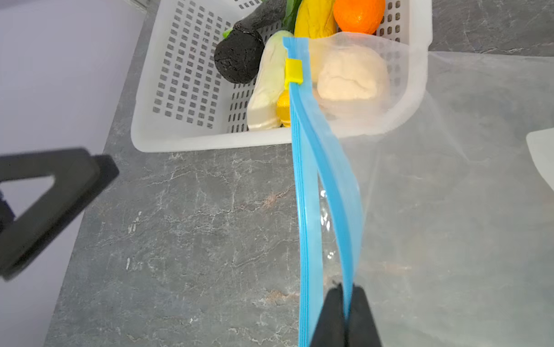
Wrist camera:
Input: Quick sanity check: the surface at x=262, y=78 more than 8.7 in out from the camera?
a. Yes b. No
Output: a
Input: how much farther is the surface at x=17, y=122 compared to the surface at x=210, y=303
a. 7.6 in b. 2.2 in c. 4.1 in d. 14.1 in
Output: a
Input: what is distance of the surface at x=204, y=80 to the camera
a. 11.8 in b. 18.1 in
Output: b
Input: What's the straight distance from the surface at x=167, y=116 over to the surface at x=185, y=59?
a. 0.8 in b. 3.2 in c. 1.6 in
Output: b
